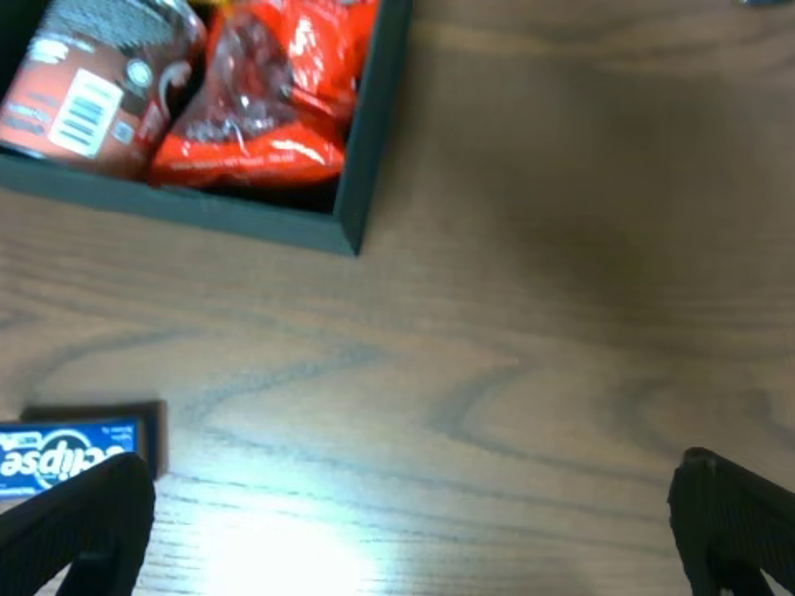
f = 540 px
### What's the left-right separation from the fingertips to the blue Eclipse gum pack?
left by 18.6 cm

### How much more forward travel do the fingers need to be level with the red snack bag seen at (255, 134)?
19.0 cm

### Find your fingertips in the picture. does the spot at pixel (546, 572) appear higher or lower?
lower

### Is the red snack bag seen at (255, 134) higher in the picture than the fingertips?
yes

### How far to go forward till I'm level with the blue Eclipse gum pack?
13.7 cm

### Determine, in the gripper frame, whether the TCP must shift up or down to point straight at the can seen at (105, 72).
up

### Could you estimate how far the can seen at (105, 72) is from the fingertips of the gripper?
24.2 cm

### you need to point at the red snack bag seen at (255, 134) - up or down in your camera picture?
up

